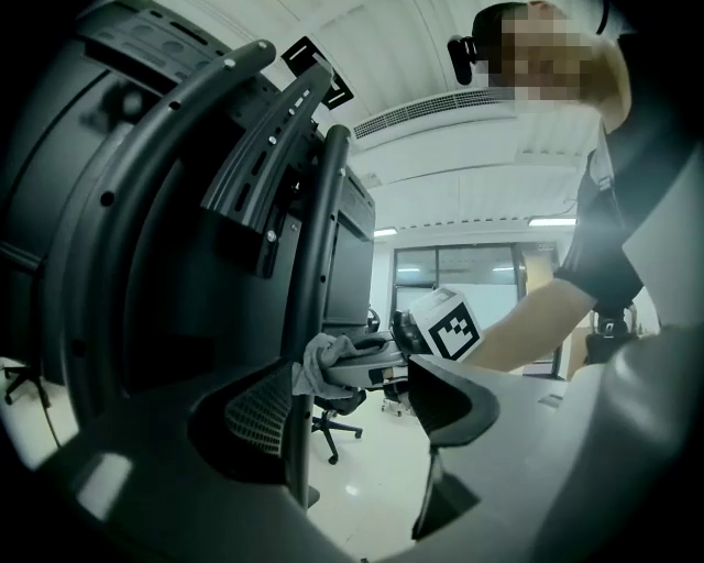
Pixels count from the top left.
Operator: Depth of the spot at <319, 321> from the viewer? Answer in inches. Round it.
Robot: 8in.
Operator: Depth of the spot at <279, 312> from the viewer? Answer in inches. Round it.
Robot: 11in.
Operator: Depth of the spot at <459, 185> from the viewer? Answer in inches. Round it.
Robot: 76in.
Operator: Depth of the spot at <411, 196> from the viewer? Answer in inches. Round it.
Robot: 95in.
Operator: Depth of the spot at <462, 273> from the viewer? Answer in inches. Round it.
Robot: 123in.
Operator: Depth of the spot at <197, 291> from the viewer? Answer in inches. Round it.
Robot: 7in.
